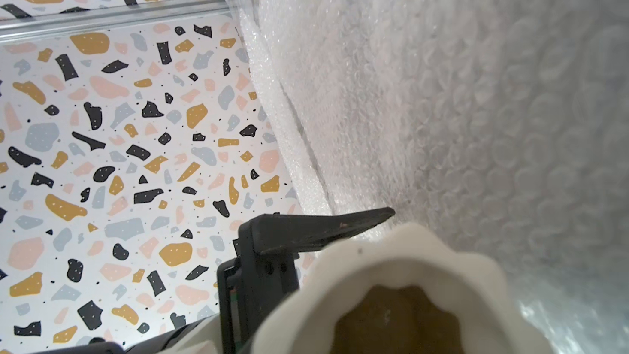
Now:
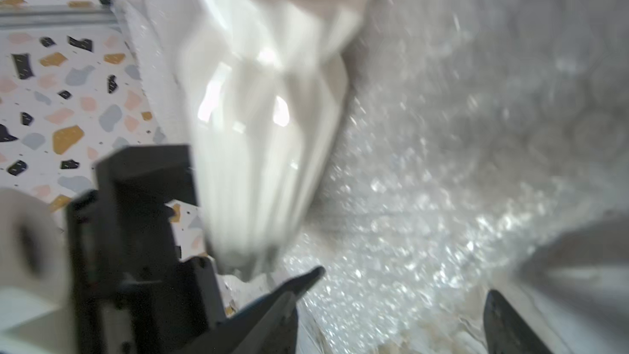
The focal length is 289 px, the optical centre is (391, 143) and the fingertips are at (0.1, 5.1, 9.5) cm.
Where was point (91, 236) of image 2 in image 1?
[237, 305]
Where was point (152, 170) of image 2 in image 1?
[284, 246]
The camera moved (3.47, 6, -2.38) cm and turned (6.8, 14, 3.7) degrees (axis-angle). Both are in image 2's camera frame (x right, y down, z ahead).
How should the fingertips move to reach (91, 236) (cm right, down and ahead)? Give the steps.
Same point in image 1: (237, 305)
Lens distortion: small
Without the rotation = (237, 305) rotated by (-6.8, -14, -3.7) degrees = (125, 408)
Parallax in y = 408 - 236 = 172 px
Pixels from centre = 408 - 143 = 265 px
Depth = (focal length × move down - pixels from centre × move ahead) / parallax = (289 × 6 - 265 × (-2.38)) / 172 = (1734 - (-630.7)) / 172 = 2364.7 / 172 = 13.7 cm
Right of the camera ≈ -14.3 cm
Down from the camera ≈ 4.1 cm
From the fingertips = (right, down, depth) - fingertips = (-14.3, 4.1, 13.7) - (0.1, 5.1, 9.5) = (-14.4, -1.0, 4.2) cm
Is that point where the fingertips would close? no
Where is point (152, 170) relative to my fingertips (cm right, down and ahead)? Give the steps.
Same point in image 1: (284, 246)
Lens distortion: small
Without the rotation = (284, 246) rotated by (-6.8, -14, -3.7) degrees = (194, 315)
Parallax in y = 315 - 170 = 145 px
Pixels from centre = 315 - 143 = 172 px
Depth = (focal length × move down - pixels from centre × move ahead) / parallax = (289 × 6 - 172 × (-2.38)) / 145 = (1734 - (-409.36)) / 145 = 2143.36 / 145 = 14.8 cm
Right of the camera = (x - centre x) × depth / focal length = (152 - 391) × 14.8 / 289 = -12.2 cm
Down from the camera = (y - centre y) × depth / focal length = (170 - 143) × 14.8 / 289 = 1.4 cm
From the fingertips = (right, down, depth) - fingertips = (-12.2, 1.4, 14.8) - (0.1, 5.1, 9.5) = (-12.3, -3.7, 5.3) cm
Is that point where the fingertips would close? no
